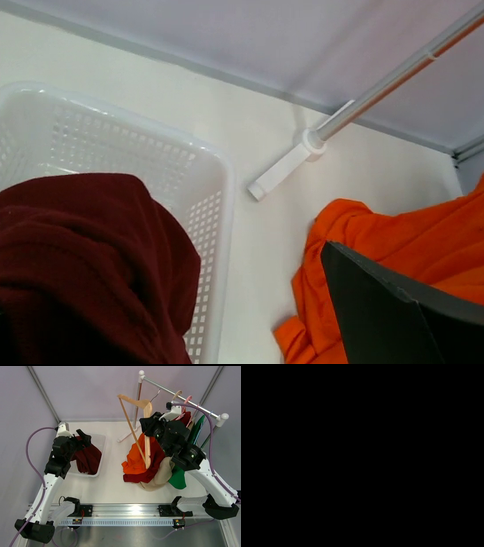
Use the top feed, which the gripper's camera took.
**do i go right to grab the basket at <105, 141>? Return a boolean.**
False

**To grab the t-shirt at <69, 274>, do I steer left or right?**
Left.

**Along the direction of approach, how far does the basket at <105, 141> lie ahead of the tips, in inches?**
9.3 inches.

